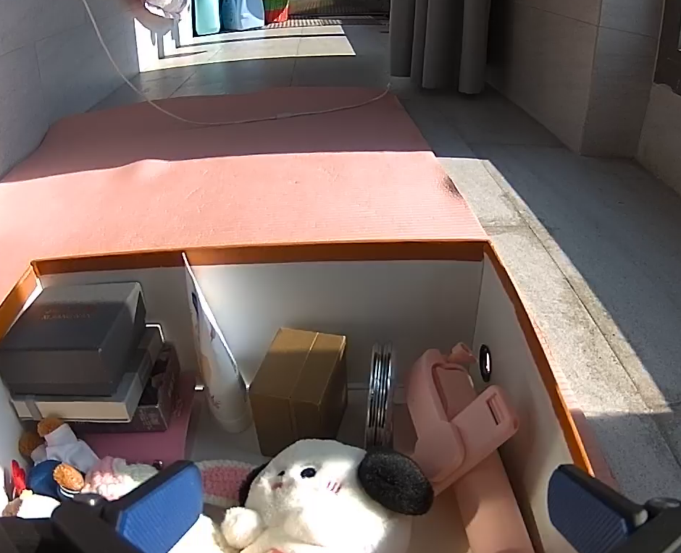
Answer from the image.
Query: Is the separation between the spot at pixel x=381, y=275 and the camera under 60 cm? Return JSON.
Result: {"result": true}
Query: From the camera, how far is the spot at pixel x=395, y=111 in centimetres? Roughly is fine. Return JSON.
Result: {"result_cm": 97}
Query: The spot at pixel x=395, y=111 to the spot at pixel x=280, y=539, how far in centimetres? Roughly is fine. Return JSON.
Result: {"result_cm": 88}
Query: quick q: the spot at pixel x=46, y=132 under 160 cm from the cam? Return JSON.
Result: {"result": true}
Query: The spot at pixel x=674, y=525 vs the spot at pixel x=280, y=539: is the first one nearer the camera? Return JSON.
Result: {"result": true}
